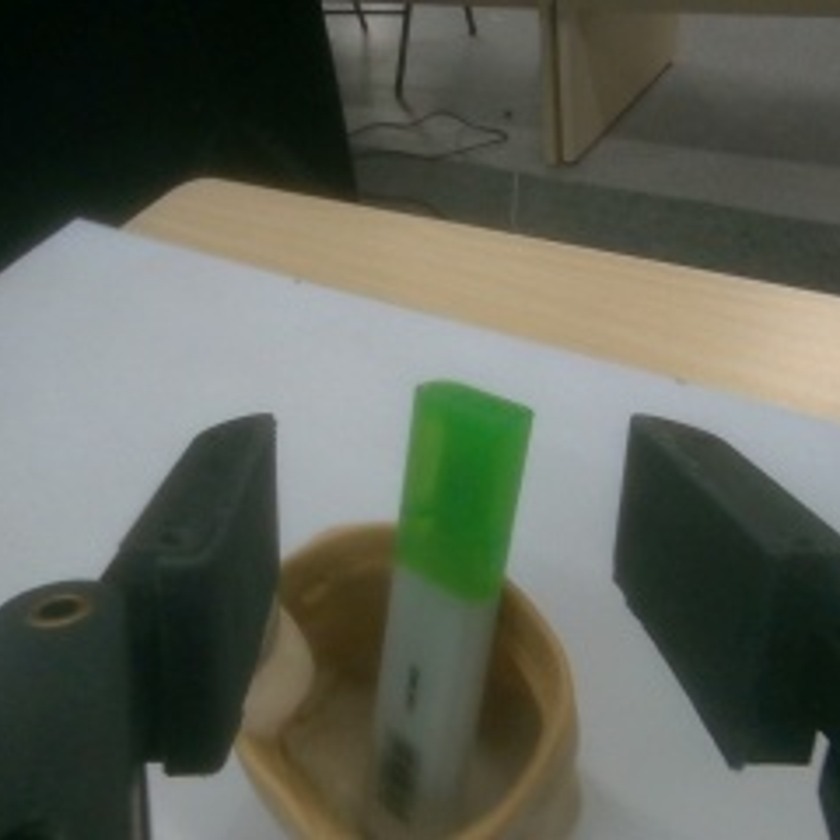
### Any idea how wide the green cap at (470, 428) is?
That'd be about 0.8 in.

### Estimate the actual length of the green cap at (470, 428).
1.5 in, roughly.

